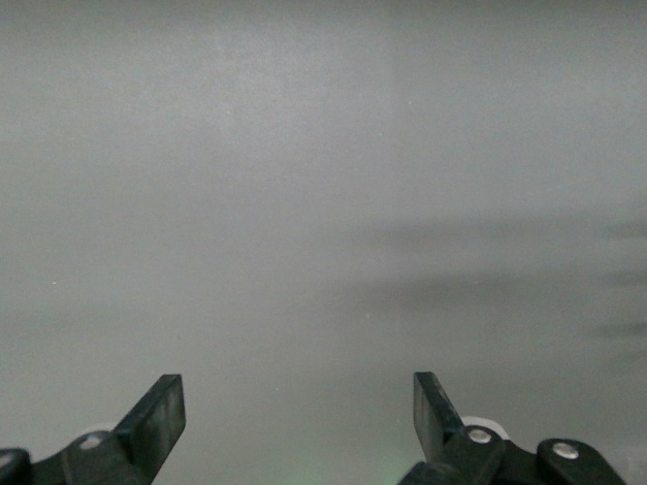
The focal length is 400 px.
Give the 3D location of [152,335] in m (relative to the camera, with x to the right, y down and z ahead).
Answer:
(-0.257, 0.140, 0.597)

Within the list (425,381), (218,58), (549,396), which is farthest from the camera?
(549,396)

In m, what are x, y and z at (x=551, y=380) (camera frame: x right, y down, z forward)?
(0.339, 0.205, 0.585)

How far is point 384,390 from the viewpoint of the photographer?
60.2cm

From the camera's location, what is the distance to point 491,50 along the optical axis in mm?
479

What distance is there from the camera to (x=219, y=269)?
0.565 meters

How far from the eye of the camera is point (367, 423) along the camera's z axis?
2.029ft

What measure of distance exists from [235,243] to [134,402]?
1.052 feet

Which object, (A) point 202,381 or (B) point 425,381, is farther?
(A) point 202,381

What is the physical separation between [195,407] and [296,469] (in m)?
0.195

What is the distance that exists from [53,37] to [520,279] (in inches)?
26.85

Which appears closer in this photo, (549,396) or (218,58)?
(218,58)

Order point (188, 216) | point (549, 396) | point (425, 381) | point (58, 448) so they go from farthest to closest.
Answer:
point (58, 448) > point (549, 396) > point (188, 216) > point (425, 381)

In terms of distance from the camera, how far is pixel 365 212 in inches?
21.05

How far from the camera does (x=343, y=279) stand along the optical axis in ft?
1.837

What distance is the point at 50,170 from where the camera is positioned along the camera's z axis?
54.0 cm

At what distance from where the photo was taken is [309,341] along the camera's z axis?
58.7cm

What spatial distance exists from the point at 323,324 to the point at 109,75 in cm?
43.3

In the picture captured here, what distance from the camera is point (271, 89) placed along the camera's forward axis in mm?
502

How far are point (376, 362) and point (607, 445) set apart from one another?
38.7 centimetres

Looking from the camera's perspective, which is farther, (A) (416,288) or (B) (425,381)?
(A) (416,288)

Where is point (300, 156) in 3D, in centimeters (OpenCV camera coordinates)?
(-2.9, -11.1, 52.0)

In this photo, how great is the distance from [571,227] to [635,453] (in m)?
0.388
